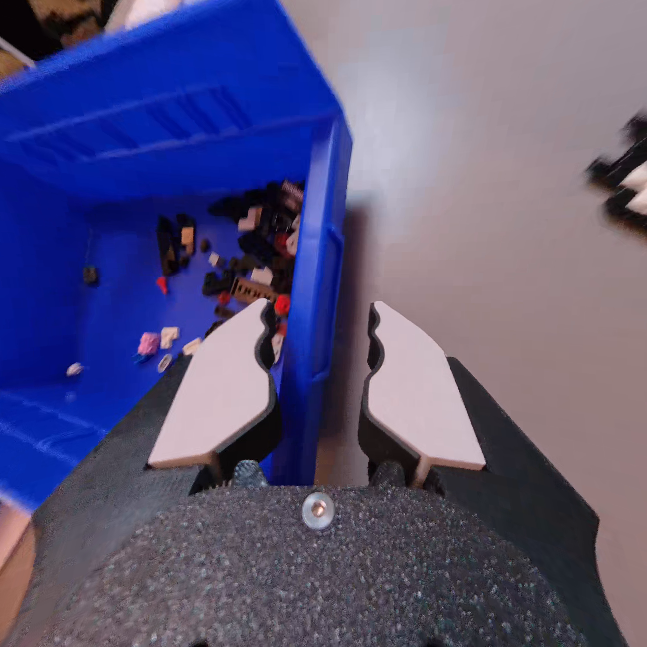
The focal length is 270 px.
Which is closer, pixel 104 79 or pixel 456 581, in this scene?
pixel 456 581

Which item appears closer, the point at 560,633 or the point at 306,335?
the point at 560,633

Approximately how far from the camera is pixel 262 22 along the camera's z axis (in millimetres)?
103

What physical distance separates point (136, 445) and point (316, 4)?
31.0 cm

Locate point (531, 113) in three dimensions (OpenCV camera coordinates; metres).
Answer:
(0.115, -0.116, 0.150)

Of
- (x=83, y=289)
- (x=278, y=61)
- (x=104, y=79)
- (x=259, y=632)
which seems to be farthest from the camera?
(x=83, y=289)

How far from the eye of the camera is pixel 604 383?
13.0 centimetres

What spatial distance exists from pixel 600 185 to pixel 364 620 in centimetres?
19.9

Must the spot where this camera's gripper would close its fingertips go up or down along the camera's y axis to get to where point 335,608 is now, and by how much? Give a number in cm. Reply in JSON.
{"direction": "down", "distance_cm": 5.0}

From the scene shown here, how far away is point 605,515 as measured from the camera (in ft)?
0.413

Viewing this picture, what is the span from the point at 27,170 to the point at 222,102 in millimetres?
223

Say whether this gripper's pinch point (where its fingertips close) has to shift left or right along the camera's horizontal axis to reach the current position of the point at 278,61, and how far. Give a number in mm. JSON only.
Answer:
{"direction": "left", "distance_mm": 18}

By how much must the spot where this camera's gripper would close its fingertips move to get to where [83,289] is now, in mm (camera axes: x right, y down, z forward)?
(-245, -25, 134)

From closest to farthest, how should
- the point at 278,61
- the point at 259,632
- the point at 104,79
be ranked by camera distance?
the point at 259,632 → the point at 278,61 → the point at 104,79

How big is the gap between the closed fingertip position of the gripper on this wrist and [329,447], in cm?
9.6

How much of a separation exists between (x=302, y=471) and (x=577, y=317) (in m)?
0.156

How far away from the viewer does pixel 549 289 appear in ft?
0.461

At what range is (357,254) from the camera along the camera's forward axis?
18.0cm

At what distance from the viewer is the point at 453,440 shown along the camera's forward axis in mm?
65

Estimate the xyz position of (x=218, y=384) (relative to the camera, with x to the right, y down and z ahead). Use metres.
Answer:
(-0.031, 0.018, 0.079)

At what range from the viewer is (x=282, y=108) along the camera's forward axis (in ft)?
0.449

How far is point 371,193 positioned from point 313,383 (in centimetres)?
12.9

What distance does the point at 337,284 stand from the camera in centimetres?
15.2

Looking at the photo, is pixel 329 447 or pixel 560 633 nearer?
pixel 560 633

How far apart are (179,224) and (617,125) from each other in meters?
0.286

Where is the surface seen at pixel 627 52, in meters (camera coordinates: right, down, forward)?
(0.154, -0.137, 0.137)

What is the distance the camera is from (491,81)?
15.9cm
